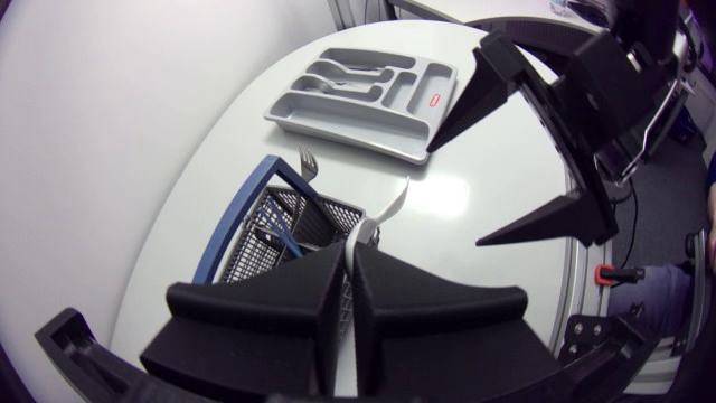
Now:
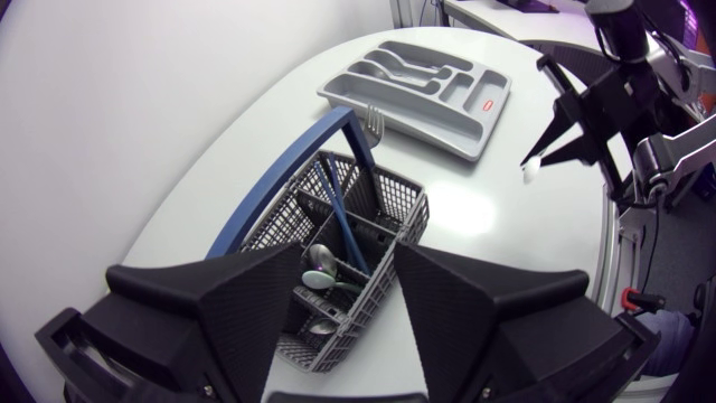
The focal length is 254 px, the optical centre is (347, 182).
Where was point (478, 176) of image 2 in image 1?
[429, 177]
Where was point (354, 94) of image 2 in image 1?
[300, 111]
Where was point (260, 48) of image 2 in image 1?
[206, 77]
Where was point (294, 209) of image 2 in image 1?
[256, 244]
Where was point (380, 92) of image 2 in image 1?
[325, 105]
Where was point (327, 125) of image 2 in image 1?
[260, 176]
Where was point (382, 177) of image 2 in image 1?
[326, 204]
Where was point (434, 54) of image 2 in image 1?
[376, 55]
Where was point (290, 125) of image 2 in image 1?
[245, 152]
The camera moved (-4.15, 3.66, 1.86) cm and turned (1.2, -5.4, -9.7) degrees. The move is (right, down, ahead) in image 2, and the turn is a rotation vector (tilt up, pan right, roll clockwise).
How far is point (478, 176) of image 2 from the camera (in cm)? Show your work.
Match in image 1: (429, 177)
Lens distortion: too large to triangulate
Depth by eye ≈ 37.7 cm
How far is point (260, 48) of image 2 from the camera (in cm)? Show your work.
Match in image 1: (206, 77)
Lens distortion: too large to triangulate
Depth by eye ≈ 64.4 cm
